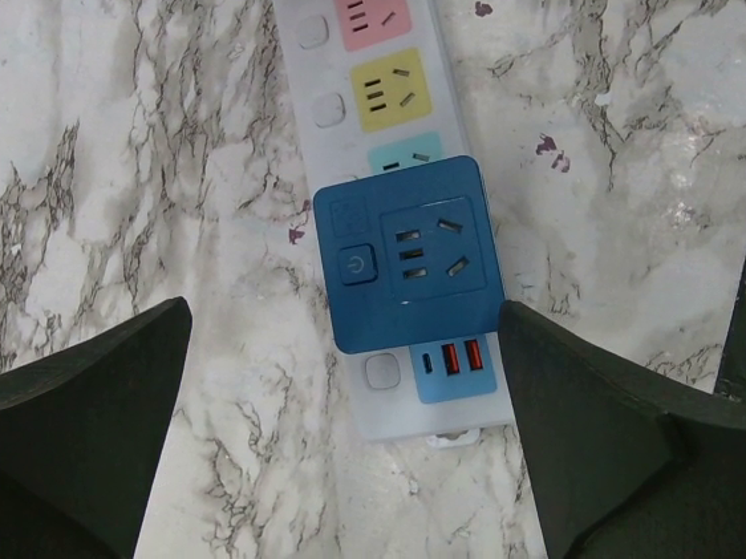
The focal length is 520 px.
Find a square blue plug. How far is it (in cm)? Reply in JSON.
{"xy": [405, 237], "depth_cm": 17.6}
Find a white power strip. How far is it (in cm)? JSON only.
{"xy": [357, 21], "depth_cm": 25.1}
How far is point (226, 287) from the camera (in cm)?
29.2
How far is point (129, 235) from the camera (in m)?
0.313
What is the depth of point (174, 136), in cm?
31.0
